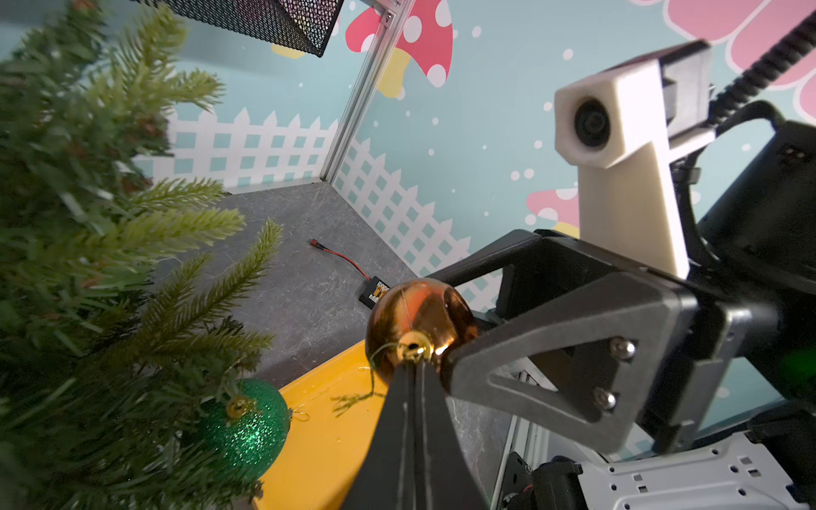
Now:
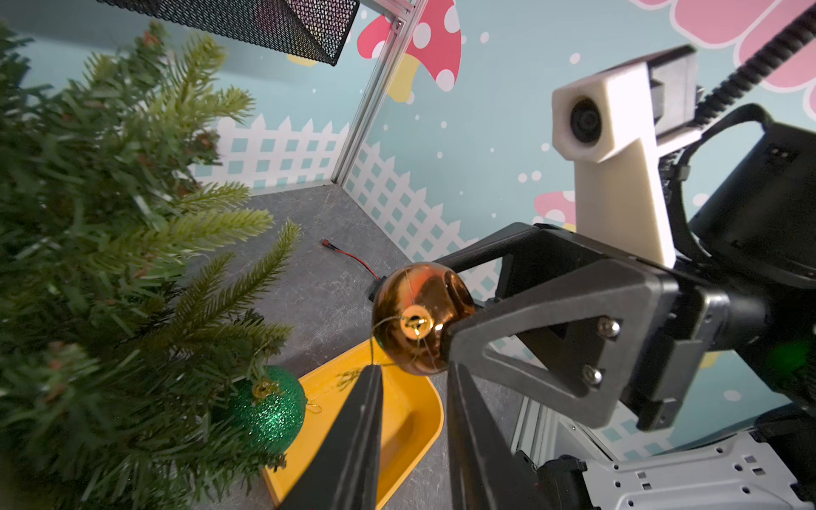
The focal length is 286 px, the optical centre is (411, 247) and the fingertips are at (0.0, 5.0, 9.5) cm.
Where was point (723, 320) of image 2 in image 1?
[745, 336]
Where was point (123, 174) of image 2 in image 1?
[46, 166]
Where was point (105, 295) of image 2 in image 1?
[46, 309]
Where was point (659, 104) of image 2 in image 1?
[671, 104]
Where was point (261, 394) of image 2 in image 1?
[236, 413]
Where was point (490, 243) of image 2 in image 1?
[490, 254]
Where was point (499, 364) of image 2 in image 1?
[504, 390]
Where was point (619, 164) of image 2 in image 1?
[628, 169]
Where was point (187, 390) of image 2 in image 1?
[149, 414]
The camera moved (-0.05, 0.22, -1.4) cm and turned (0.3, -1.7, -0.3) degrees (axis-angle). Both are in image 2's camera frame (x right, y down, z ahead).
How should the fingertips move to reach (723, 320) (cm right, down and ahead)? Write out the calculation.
Same point in image 1: (745, 336)
Lens distortion: small
With the camera's turn undone = (745, 336) rotated by (-0.3, 1.7, 0.3) degrees = (766, 343)
Disparity in x = 766 − 723 = 43 px
Pixels from centre = 766 − 411 = 355 px
Depth = (focal length × move right − pixels from centre × move ahead) ÷ disparity = (286 × (-0.05) − 355 × (-1.4)) ÷ 43 = (-14.3 − (-497)) ÷ 43 = 482.7 ÷ 43 = 11.2 cm
Right of the camera ≈ 12.3 cm
Down from the camera ≈ 2.7 cm
From the fingertips = (right, down, depth) − fingertips = (12.3, 2.7, 11.2) − (0.0, 5.0, 9.5) = (12.3, -2.3, 1.7) cm
Between the fingers? no
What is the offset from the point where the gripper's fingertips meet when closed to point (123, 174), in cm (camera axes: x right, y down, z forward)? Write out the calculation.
Same point in image 1: (46, 166)
Lens distortion: small
With the camera's turn undone = (46, 166) rotated by (-0.3, 1.7, 0.3) degrees = (68, 169)
Disparity in x = 68 − 123 = -55 px
Pixels from centre = 68 − 411 = -343 px
Depth = (focal length × move right − pixels from centre × move ahead) ÷ disparity = (286 × (-0.05) − (-343) × (-1.4)) ÷ (-55) = (-14.3 − 480.2) ÷ (-55) = -494.5 ÷ (-55) = 9.0 cm
Right of the camera = (x − centre x) × depth ÷ focal length = (123 − 411) × 9.0 ÷ 286 = -9.1 cm
Down from the camera = (y − centre y) × depth ÷ focal length = (174 − 247) × 9.0 ÷ 286 = -2.3 cm
From the fingertips = (right, down, depth) − fingertips = (-9.1, -2.3, 9.0) − (0.0, 5.0, 9.5) = (-9.1, -7.3, -0.5) cm
Between the fingers? no
